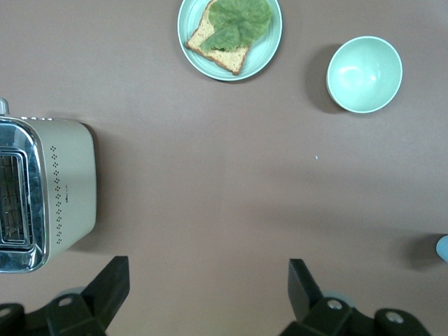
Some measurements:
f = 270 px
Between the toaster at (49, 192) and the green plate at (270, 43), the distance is 47 cm.
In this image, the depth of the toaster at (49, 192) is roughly 43 cm.
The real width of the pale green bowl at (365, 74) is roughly 14 cm.
